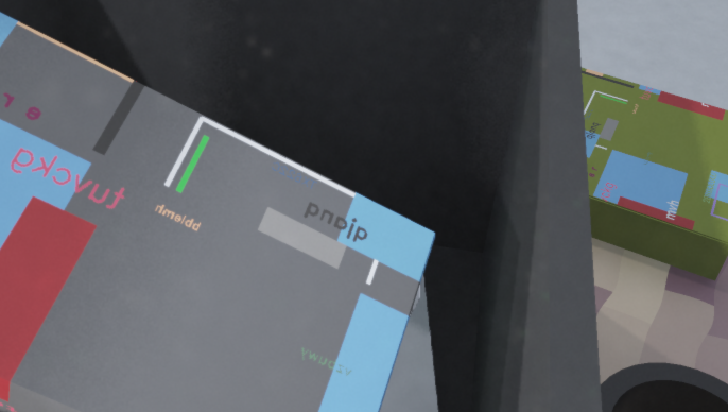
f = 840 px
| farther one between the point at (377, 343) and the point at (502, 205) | point at (502, 205) |
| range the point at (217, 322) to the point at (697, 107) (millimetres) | 528 |
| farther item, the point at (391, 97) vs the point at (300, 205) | point at (391, 97) |
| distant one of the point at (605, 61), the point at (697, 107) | point at (605, 61) |
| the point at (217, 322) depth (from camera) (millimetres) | 241 |
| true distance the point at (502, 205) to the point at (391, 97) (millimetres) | 93 |
